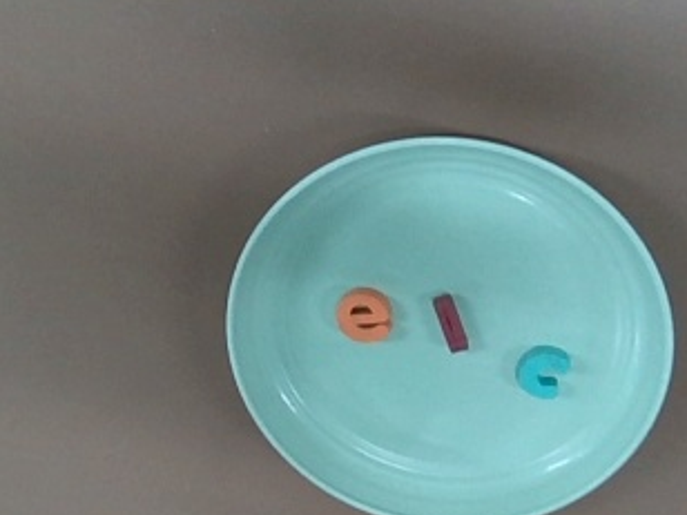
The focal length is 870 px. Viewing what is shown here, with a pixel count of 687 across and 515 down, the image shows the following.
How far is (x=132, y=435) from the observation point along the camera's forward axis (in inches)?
18.27

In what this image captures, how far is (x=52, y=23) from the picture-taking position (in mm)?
379

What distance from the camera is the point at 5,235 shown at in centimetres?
42.6

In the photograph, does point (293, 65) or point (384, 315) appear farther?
point (384, 315)

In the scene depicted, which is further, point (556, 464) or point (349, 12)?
point (556, 464)

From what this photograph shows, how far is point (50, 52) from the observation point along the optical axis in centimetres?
38.5

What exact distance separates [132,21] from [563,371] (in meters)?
0.243

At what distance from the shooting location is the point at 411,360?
0.408m

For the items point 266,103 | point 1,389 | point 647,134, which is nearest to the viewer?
point 647,134

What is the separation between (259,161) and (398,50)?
7.9cm

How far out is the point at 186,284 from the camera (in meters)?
0.420

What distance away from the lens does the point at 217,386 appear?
1.448 feet

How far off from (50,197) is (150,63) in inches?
3.37

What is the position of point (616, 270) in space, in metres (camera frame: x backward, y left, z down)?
(-0.369, -0.117, 0.006)

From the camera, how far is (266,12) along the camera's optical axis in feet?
1.185

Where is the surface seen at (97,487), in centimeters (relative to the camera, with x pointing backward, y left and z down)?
(-48.3, 13.9, 13.0)

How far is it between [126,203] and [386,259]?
0.411ft

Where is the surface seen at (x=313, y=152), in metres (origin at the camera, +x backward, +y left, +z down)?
(-0.381, 0.013, -0.045)

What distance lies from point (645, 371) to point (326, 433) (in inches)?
6.07

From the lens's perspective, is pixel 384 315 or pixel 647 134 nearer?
pixel 647 134

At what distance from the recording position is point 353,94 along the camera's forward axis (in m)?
0.369

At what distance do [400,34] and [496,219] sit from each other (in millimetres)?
87

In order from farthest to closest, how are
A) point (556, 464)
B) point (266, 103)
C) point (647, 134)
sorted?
1. point (556, 464)
2. point (266, 103)
3. point (647, 134)
